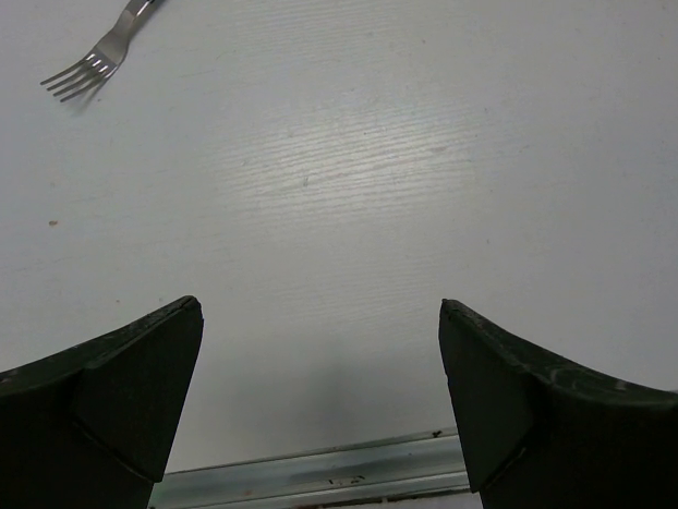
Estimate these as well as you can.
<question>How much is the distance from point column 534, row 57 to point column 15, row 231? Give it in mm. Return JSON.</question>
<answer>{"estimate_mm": 423}</answer>
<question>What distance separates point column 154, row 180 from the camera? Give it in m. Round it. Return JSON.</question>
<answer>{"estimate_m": 0.33}</answer>
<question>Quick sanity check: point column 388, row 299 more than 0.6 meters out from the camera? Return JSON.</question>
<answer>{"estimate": false}</answer>
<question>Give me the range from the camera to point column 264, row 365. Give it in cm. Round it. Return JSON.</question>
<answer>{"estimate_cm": 33}</answer>
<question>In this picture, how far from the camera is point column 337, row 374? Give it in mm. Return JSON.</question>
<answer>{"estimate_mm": 325}</answer>
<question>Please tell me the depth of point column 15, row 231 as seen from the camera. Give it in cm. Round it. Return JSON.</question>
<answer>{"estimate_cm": 33}</answer>
